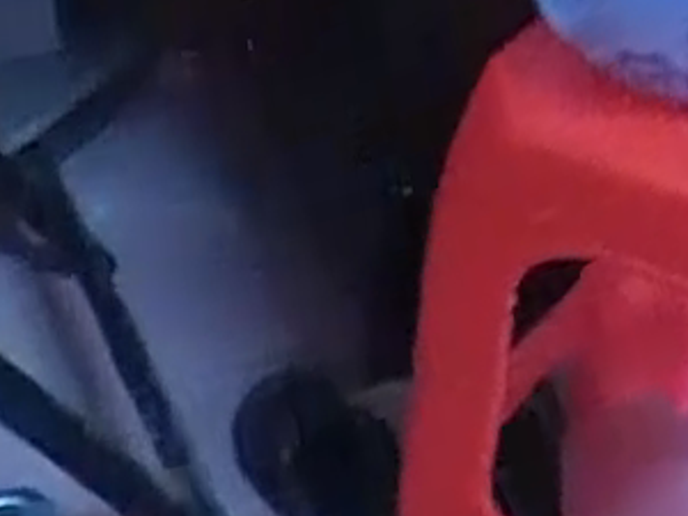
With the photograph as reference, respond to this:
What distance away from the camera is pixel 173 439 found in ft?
4.313

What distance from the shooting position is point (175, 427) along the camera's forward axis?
4.315 feet

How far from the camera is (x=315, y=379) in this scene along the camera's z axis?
136.1 cm

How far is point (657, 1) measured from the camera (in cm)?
69.3

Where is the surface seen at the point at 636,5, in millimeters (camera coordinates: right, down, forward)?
(136, -118, 706)

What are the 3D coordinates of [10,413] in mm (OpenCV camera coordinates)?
(-210, 98, 943)

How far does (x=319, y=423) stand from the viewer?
4.425ft

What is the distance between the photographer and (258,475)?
133.0 centimetres

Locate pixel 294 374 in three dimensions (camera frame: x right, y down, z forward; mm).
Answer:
(-45, 104, 1359)

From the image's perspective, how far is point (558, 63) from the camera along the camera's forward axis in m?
0.764

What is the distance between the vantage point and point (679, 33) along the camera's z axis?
0.700 metres

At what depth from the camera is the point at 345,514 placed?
134.6 centimetres
